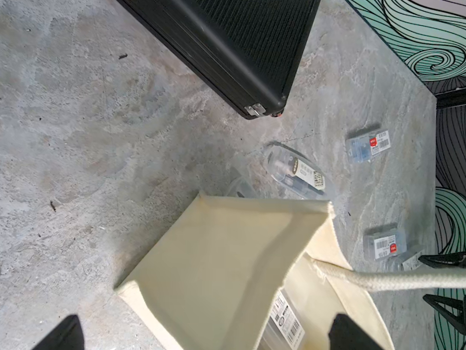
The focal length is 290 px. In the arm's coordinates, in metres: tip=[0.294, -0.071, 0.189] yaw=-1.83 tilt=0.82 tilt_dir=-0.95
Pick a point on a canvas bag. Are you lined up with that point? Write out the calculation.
Canvas bag: pixel (213, 263)
Going straight down, the gripper lands at: (84, 249)
Error right in the picture ≈ 0.072 m
Error up in the picture ≈ -0.005 m
Picture right, in the arm's axes = (cos(yaw), sin(yaw)) = (cos(-1.83), sin(-1.83)) = (-0.256, -0.967)
Picture up, in the arm's axes = (-sin(yaw), cos(yaw)) = (0.967, -0.256)
Move = error right * picture right + error up * picture up = 0.072 * (-0.256, -0.967) + (-0.005) * (0.967, -0.256) = (-0.023, -0.068) m
Goal = tip + move = (0.294, -0.071) + (-0.023, -0.068) = (0.271, -0.139) m
Distance to move = sqrt((-0.023)^2 + (-0.068)^2) = 0.072 m
Lined up (within 0.02 m)? 0.072 >= 0.02, so no
